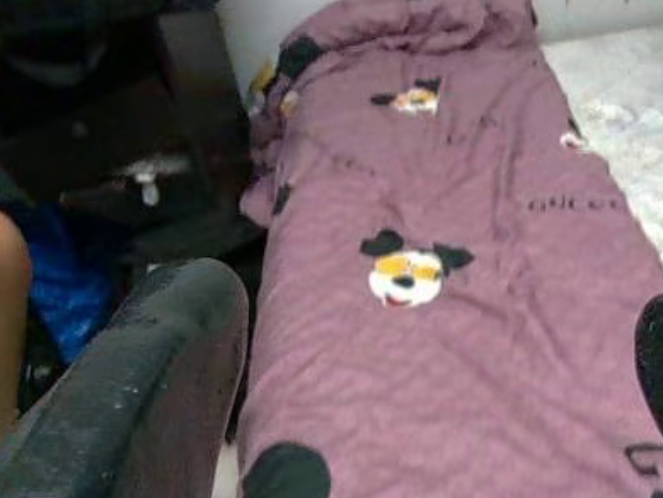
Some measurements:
### Can you estimate how far the spot at pixel (299, 343) is from the spot at pixel (534, 104) (centimetres)? Roughly is fine. Format: JSON
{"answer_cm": 56}

### Between the spot at pixel (299, 343) and the spot at pixel (334, 486), what's closest to the camera? Format: JSON
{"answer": "spot at pixel (334, 486)"}

### the spot at pixel (276, 365) further than 100 centimeters from cam
Format: JSON
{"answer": false}

### depth check: the spot at pixel (171, 58) beyond the spot at pixel (375, 434)? Format: JSON
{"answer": true}

### The spot at pixel (357, 196) — depth (centimetres)? Roughly is fine. Format: JSON
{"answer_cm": 90}

### How far does the camera sit from the spot at pixel (534, 104) (centimetres)? Roughly is fine. Format: JSON
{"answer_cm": 102}

